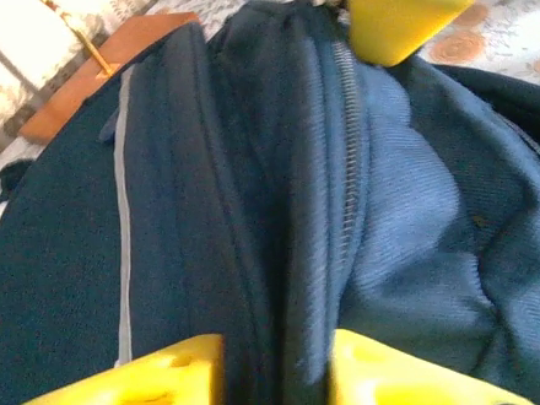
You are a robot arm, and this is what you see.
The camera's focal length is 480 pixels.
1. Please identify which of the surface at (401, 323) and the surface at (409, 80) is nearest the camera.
the surface at (401, 323)
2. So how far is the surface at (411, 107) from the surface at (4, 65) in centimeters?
My estimate is 56.5 cm.
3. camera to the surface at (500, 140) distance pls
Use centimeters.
12.1 cm, roughly.
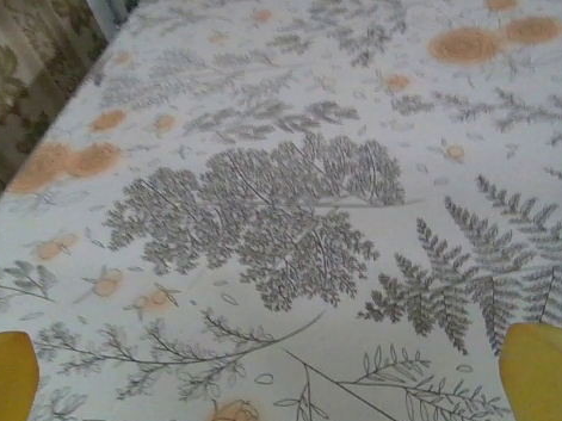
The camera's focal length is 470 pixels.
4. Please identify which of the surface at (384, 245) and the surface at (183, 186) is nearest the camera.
the surface at (384, 245)
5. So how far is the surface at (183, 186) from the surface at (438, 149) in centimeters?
My estimate is 13.6 cm.
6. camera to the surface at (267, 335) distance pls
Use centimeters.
19.1 cm, roughly.
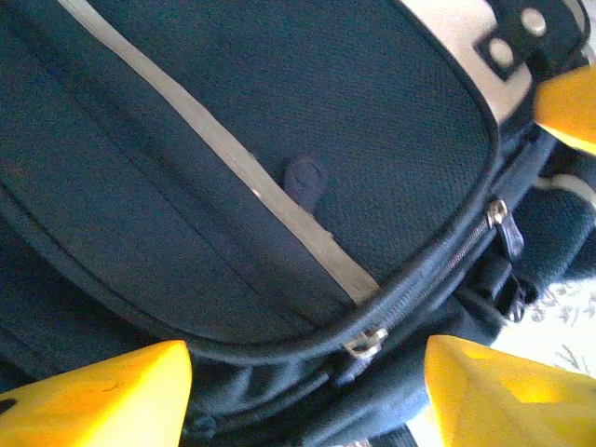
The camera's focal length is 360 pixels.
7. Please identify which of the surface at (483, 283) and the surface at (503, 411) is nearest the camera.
the surface at (503, 411)
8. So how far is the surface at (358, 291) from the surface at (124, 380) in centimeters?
My estimate is 7.5 cm.
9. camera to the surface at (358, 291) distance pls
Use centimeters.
12.3 cm, roughly.
